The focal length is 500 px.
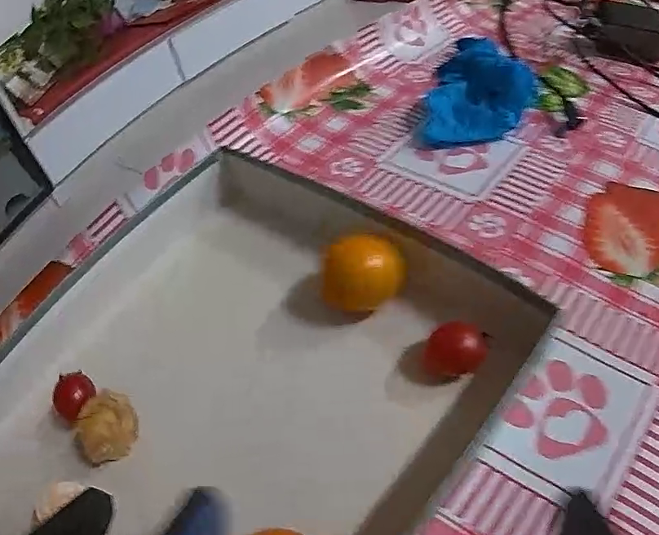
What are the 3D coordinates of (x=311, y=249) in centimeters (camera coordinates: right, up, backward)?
(-0.9, 0.9, -26.0)

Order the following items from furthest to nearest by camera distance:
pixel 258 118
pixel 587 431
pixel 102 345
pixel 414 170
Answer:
pixel 258 118 → pixel 414 170 → pixel 102 345 → pixel 587 431

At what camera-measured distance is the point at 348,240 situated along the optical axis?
0.715 feet

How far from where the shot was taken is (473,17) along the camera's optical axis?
0.437m

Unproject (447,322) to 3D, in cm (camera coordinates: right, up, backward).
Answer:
(4.7, -2.2, -19.6)

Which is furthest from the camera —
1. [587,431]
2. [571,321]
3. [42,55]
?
[42,55]

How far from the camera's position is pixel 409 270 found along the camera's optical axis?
22.5cm

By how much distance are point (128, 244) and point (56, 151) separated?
4.430 feet

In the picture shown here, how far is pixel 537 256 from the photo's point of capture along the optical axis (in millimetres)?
236

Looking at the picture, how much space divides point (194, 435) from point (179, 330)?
5.9 centimetres

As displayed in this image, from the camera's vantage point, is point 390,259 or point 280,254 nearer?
point 390,259

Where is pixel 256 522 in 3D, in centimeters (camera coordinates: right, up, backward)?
(-3.0, -9.6, -17.4)

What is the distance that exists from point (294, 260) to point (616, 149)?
0.711 feet

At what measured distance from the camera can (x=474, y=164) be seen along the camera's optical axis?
0.292m

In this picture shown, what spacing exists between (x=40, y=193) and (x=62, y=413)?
1417 millimetres

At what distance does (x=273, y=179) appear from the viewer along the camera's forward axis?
26.5 centimetres

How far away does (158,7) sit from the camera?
1591mm

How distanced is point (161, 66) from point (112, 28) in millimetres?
239

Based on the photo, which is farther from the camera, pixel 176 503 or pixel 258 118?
pixel 258 118

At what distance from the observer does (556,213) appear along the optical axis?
0.832 feet

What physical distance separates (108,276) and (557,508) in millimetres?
245

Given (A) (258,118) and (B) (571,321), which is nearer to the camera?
(B) (571,321)

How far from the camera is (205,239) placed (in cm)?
28.4
